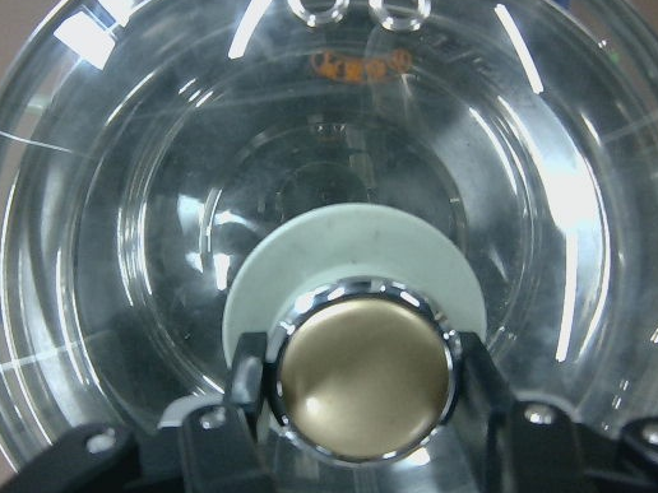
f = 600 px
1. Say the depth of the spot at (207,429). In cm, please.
That's 10.8 cm.
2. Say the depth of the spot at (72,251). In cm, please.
That's 20.9 cm.
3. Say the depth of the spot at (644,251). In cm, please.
That's 20.4 cm.
